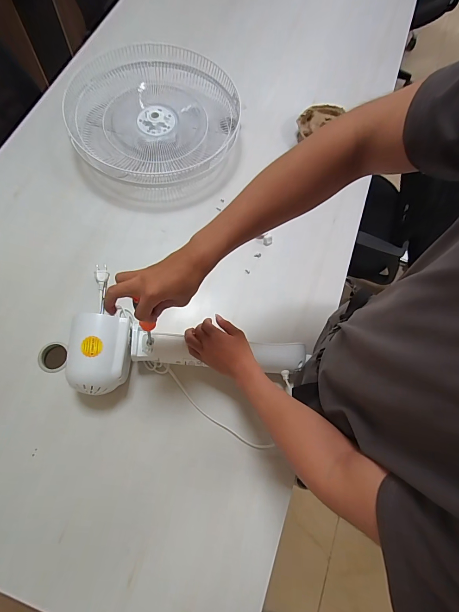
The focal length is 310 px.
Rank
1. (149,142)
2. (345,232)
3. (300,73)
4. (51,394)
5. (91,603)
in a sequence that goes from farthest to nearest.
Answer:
(300,73) > (149,142) > (345,232) > (51,394) > (91,603)

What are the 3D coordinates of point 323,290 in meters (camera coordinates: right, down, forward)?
(0.225, -0.034, 0.755)

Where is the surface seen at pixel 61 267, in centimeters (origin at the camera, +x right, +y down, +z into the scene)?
(-40.6, -9.0, 72.7)

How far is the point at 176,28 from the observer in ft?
4.171

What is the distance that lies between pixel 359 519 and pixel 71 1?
5.366 feet

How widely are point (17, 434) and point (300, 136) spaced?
102.6cm

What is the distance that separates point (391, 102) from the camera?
34.3 centimetres

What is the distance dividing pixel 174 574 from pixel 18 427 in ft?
1.325

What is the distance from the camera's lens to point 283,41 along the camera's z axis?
1.390 m

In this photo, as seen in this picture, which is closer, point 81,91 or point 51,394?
point 51,394

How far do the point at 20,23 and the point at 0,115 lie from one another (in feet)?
3.133

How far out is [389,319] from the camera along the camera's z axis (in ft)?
1.143

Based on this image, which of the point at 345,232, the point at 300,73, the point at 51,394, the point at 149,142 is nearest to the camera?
the point at 51,394

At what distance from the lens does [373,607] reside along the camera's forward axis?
1.107 m

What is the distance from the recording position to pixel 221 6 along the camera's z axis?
4.075 feet

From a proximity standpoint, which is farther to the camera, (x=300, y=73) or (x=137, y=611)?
(x=300, y=73)

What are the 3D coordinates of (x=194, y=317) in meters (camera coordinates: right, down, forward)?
(-0.086, 0.031, 0.729)

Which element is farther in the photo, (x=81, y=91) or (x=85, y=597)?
(x=81, y=91)

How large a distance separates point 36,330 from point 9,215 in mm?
299

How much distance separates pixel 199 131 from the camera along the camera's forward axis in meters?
0.869

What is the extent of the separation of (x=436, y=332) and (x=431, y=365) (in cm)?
3.1

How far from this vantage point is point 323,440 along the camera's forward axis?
386 mm

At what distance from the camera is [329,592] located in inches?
43.61
